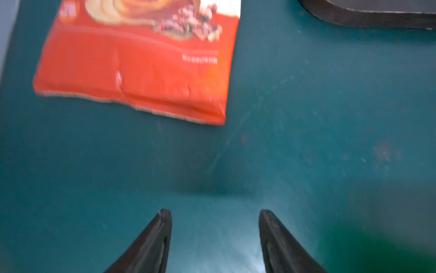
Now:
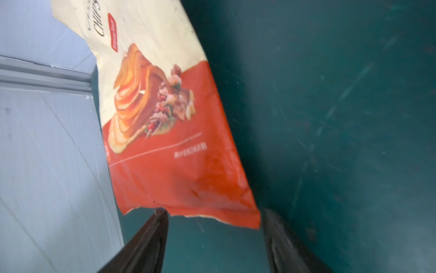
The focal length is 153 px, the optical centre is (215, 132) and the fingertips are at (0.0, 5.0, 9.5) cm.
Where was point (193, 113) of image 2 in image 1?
[216, 39]
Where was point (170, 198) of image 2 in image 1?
[155, 87]
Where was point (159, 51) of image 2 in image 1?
out of view
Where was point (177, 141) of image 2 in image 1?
[188, 49]
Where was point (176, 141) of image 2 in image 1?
[187, 48]
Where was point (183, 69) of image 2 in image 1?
[219, 11]
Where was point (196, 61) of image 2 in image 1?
[233, 14]
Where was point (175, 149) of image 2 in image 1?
[184, 52]
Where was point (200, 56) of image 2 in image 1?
[237, 13]
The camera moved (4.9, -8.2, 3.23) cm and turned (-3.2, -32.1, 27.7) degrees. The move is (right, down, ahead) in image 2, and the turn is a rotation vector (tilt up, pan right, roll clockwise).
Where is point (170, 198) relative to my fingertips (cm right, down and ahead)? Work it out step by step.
Match in image 1: (155, 87)
Lens distortion: small, but non-square pixels can throw off triangulation
Depth ≈ 11.9 cm
Right of the camera ≈ -3.5 cm
Down from the camera ≈ 4.8 cm
Offset = (right, down, depth) − fingertips = (-3.5, 4.8, 11.9) − (0.0, 5.0, 9.5) = (-3.5, -0.2, 2.4) cm
Between the fingers? no
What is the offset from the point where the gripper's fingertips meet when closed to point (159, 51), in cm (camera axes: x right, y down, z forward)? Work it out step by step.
Match in image 1: out of view, so can't triangulate
Depth ≈ 10.6 cm
Right of the camera ≈ -3.9 cm
Down from the camera ≈ -5.2 cm
Offset = (right, down, depth) − fingertips = (-3.9, -5.2, 10.6) − (0.0, 5.0, 9.5) = (-3.9, -10.2, 1.1) cm
Between the fingers? no
